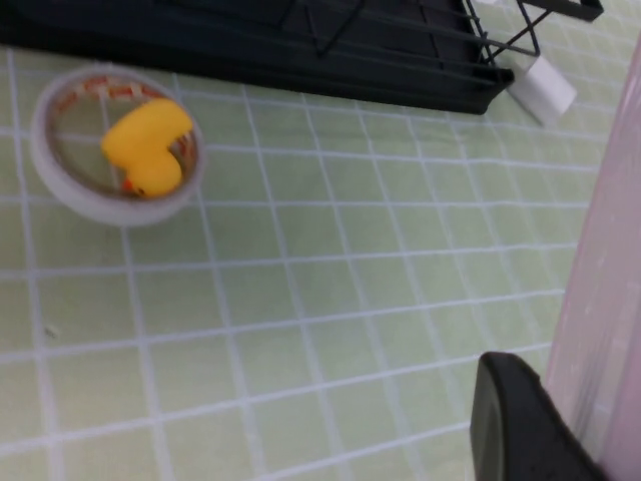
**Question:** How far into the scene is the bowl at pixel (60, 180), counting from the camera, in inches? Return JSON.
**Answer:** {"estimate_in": 12.5}

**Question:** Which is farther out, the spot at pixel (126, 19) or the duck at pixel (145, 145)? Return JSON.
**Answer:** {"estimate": "spot at pixel (126, 19)"}

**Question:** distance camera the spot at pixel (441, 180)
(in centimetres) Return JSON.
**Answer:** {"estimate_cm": 48.1}

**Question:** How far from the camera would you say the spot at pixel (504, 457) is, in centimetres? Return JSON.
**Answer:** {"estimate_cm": 7.9}

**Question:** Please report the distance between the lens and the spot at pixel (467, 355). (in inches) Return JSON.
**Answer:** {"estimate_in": 16.2}

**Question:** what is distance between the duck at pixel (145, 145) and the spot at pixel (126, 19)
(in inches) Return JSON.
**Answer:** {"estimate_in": 4.1}

